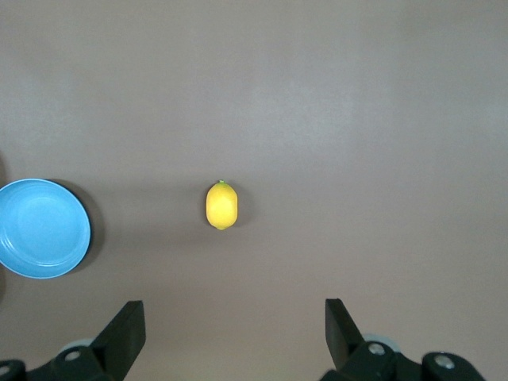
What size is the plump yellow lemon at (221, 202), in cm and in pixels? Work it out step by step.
Actual size ≈ 9.1 cm
Edge pixels: (221, 180), (221, 229)
Size in pixels = 229 - 180 = 49 px
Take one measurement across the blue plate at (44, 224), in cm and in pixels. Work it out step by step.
Actual size ≈ 19.2 cm
Edge pixels: (45, 180), (45, 278)
Size in pixels = 278 - 180 = 98 px
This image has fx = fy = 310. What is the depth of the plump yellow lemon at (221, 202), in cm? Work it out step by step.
Depth = focal length * actual size / size in pixels = 310 * 9.1 / 49 = 57.6 cm
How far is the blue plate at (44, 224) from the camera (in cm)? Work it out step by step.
Depth = focal length * actual size / size in pixels = 310 * 19.2 / 98 = 60.7 cm
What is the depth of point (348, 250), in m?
0.63
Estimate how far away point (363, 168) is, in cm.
61.1
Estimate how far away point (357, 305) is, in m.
0.65
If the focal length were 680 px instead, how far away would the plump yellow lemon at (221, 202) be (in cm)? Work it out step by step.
Depth = focal length * actual size / size in pixels = 680 * 9.1 / 49 = 126.3 cm
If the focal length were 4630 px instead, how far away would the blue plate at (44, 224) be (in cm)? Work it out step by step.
Depth = focal length * actual size / size in pixels = 4630 * 19.2 / 98 = 907.1 cm
